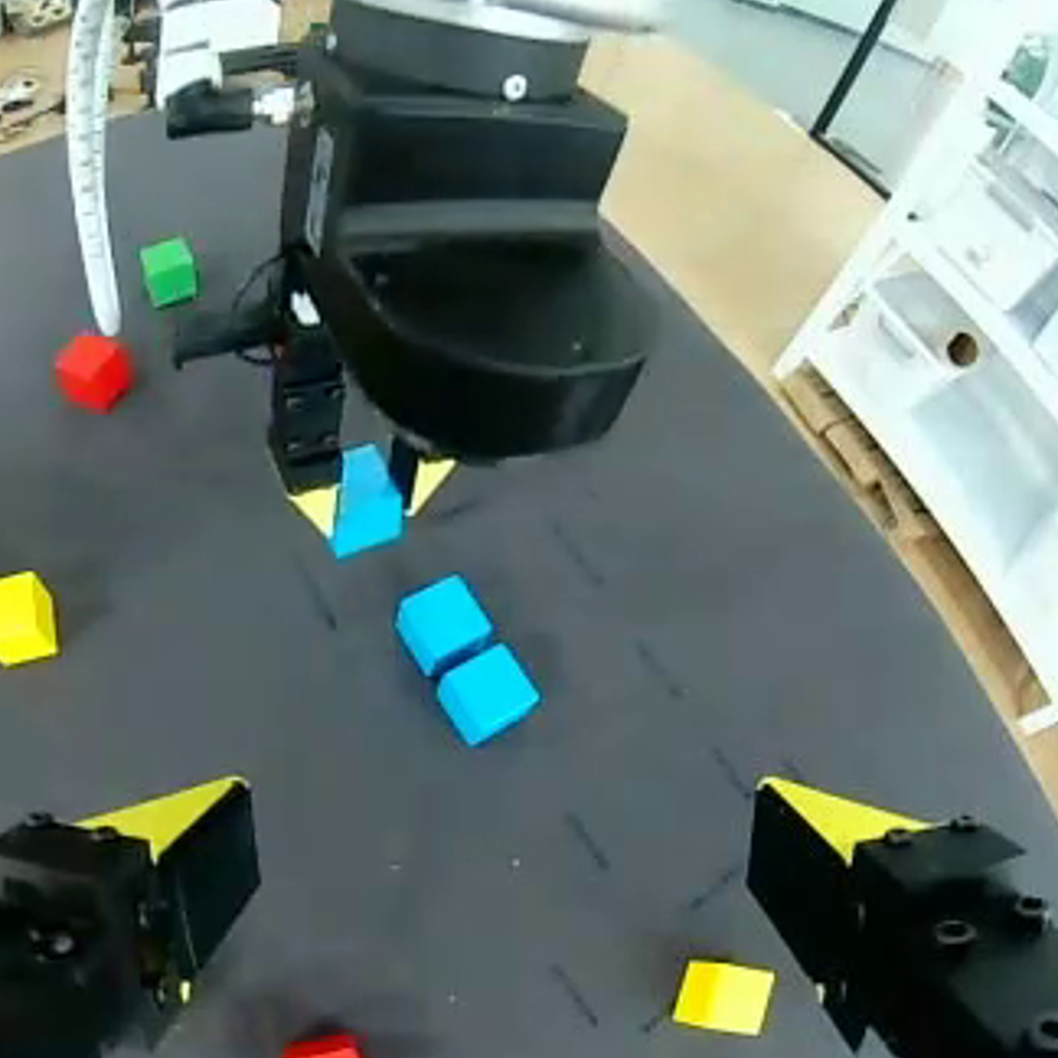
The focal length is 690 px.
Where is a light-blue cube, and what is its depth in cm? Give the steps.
Position in the image: (370, 507)
Endpoints: (364, 551), (379, 454)
Apparent size = √((379 − 364)² + (551 − 454)²) = 98 px
True size ≈ 4.1 cm
Distance = focal length × true size ÷ apparent size = 690 × 4.1 ÷ 98 = 28.9 cm
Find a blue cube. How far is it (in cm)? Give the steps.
Position in the image: (488, 693)
Endpoints: (452, 717), (522, 670)
Apparent size = √((522 − 452)² + (717 − 670)²) = 84 px
True size ≈ 3.6 cm
Distance = focal length × true size ÷ apparent size = 690 × 3.6 ÷ 84 = 29.6 cm
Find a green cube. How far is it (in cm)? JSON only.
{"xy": [168, 262], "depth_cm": 36.4}
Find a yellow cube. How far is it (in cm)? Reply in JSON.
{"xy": [17, 612], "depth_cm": 24.3}
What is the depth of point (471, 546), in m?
0.355
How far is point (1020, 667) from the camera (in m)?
1.435
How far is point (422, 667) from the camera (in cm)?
30.4
